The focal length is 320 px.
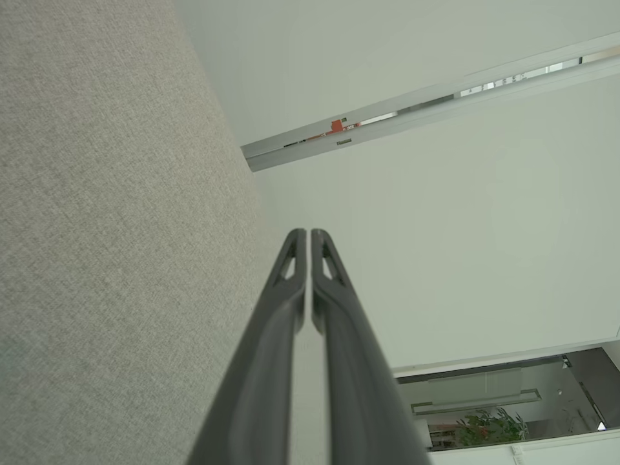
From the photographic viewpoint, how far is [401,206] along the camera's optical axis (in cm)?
84.0

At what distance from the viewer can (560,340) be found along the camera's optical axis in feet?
3.73

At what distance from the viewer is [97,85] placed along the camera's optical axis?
0.20 metres

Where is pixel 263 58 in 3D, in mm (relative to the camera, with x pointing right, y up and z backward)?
(-98, 367, -642)

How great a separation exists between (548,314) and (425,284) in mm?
450

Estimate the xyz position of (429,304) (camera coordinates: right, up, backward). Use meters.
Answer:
(0.392, -0.235, -1.050)

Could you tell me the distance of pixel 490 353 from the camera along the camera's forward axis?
1190mm

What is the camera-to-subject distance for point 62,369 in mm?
148

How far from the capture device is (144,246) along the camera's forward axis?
0.694 feet

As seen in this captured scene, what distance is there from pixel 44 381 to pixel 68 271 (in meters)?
0.05

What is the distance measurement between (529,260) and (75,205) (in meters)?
1.08

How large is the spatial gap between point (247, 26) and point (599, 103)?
2.524 ft

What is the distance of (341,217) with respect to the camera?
0.86 meters

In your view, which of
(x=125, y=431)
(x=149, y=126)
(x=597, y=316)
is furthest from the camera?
(x=597, y=316)

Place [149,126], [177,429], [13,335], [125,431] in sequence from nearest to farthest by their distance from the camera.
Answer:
[13,335] → [125,431] → [177,429] → [149,126]

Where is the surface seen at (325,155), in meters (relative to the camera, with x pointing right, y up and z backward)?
(0.037, 0.188, -0.764)

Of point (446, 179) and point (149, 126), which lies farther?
point (446, 179)

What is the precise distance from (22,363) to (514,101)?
86.2 cm

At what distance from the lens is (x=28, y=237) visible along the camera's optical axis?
0.14 m

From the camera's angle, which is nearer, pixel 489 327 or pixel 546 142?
pixel 546 142

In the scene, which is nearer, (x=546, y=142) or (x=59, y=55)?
(x=59, y=55)

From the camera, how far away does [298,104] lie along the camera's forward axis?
0.69m

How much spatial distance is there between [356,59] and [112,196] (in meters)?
0.60
